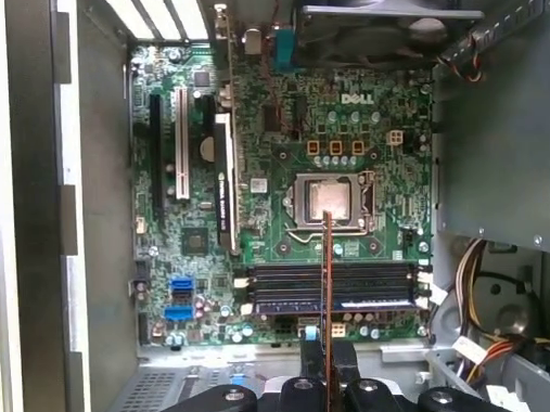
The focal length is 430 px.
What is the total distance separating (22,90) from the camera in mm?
193

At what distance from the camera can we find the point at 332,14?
0.212m

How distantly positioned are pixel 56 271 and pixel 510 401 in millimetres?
266

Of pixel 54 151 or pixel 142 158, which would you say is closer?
pixel 54 151

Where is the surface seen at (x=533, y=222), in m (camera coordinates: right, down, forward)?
(0.145, 0.009, 0.234)

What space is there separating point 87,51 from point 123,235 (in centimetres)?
13.1

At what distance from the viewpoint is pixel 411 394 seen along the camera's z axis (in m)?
0.373

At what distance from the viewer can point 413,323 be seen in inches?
14.17

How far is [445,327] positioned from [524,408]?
0.395ft

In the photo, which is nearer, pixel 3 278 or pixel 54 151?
pixel 54 151

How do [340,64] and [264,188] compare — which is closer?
[340,64]

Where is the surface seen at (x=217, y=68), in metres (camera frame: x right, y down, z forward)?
(-0.046, -0.109, 0.348)

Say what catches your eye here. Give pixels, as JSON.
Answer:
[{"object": "ram", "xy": [327, 274]}]

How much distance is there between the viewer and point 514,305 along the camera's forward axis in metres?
0.372

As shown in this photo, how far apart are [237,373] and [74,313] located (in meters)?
0.178

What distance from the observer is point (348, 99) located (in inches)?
13.90

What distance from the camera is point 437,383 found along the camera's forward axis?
1.143ft

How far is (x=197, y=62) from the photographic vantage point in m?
0.348
